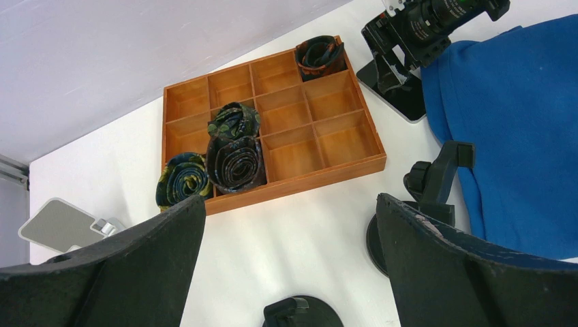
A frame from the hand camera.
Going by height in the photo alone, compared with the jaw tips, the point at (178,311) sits lower.
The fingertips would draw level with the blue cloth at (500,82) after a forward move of 289 millimetres.
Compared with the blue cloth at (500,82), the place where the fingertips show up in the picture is lower.
